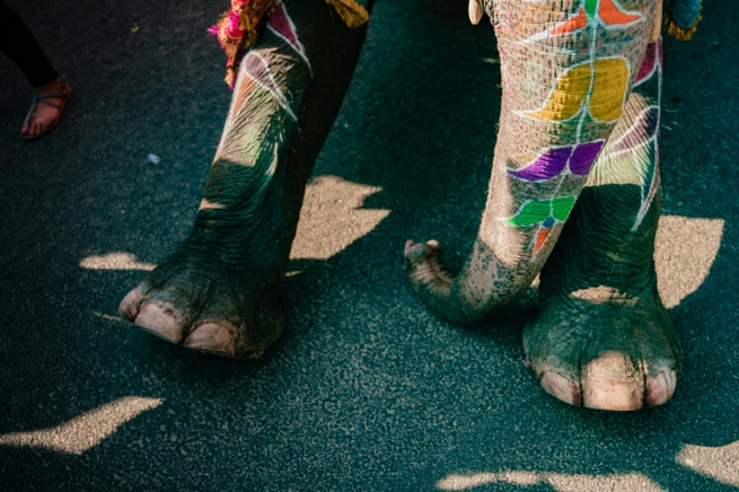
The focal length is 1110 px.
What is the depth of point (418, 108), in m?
3.10
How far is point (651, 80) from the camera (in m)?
2.53
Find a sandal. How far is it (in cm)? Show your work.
Pixel: (49, 103)
Opposite edges: (22, 138), (69, 86)
Size in pixels = √((69 − 22)² + (138 − 86)²) = 70 px
True size ≈ 20.0 cm
Distance from the camera = focal length × true size / size in pixels = 1110 × 20.0 / 70 = 317.1 cm
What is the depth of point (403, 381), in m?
2.48
